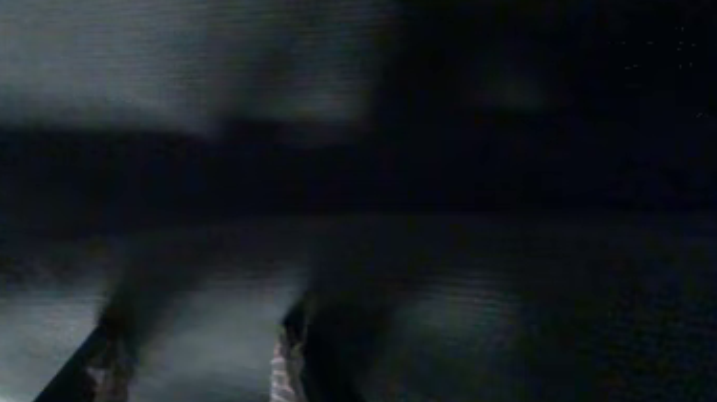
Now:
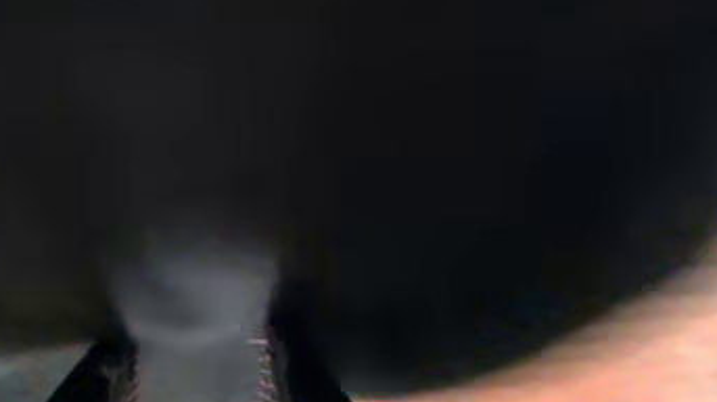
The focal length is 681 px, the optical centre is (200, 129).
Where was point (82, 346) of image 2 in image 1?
on the gripper
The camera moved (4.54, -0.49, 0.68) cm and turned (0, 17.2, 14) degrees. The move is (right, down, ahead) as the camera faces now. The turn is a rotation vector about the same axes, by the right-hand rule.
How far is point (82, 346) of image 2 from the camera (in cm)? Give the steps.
In image 1: it moves with the camera, so can't triangulate
Depth ≈ 9.7 cm
